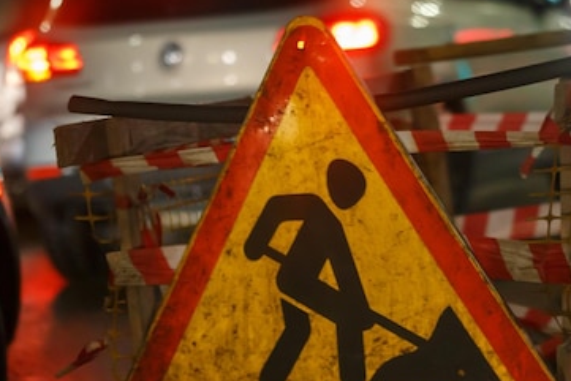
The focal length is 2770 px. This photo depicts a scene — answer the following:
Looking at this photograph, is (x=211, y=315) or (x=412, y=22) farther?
(x=412, y=22)

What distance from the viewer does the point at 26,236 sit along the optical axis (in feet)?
55.9

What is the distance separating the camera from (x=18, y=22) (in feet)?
62.3

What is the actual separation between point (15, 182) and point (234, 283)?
38.7ft

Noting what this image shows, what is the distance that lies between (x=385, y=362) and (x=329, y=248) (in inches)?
10.7

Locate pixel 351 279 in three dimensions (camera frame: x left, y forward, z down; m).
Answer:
(-0.14, 5.95, 0.19)

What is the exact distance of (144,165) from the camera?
6471 millimetres

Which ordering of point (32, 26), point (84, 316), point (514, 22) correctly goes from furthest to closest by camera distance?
point (32, 26) > point (514, 22) > point (84, 316)

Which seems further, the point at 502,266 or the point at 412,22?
the point at 412,22

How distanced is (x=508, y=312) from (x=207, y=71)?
7222 millimetres

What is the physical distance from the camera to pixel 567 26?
16.0 m

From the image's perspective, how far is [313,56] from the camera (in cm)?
592

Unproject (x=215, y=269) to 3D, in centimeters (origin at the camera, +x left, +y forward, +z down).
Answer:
(15, 604, 17)

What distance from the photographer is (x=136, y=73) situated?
1312 centimetres

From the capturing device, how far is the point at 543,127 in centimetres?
580

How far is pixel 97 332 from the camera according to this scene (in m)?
11.9

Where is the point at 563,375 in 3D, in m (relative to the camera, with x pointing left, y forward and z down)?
(-0.60, 5.96, 0.40)

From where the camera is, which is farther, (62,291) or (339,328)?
(62,291)

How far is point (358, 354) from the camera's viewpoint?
19.6 ft

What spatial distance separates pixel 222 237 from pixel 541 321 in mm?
2342

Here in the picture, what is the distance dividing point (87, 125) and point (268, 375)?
0.84 metres

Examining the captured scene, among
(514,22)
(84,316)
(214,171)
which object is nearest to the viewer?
(214,171)

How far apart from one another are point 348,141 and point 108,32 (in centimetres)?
755
